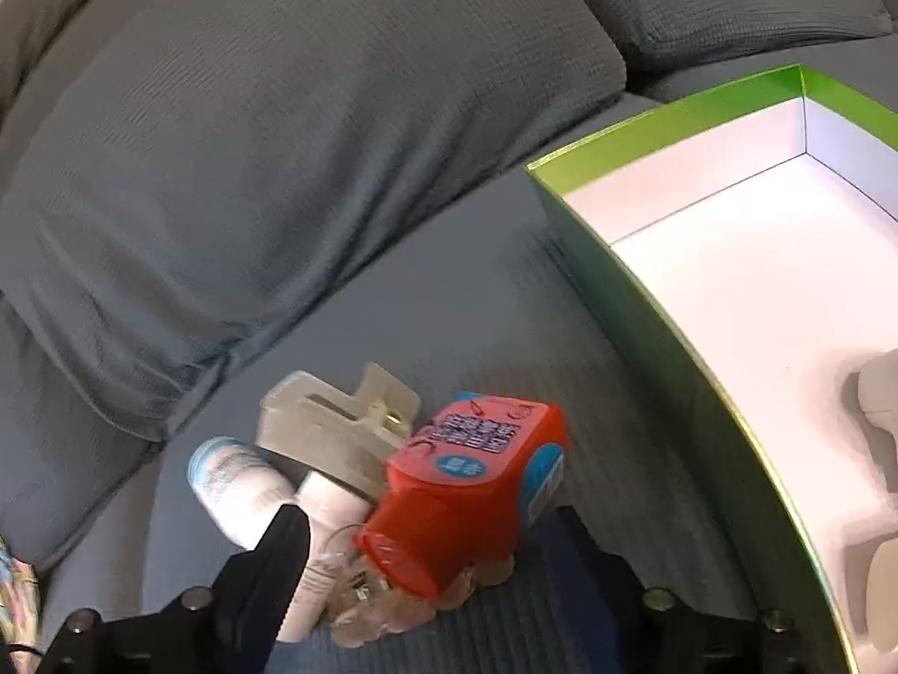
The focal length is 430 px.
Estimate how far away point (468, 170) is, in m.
0.316
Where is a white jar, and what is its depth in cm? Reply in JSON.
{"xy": [239, 489], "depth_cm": 22.4}
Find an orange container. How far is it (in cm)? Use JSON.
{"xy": [478, 474], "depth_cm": 13.8}
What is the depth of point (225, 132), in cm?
25.4
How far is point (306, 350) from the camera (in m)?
0.351
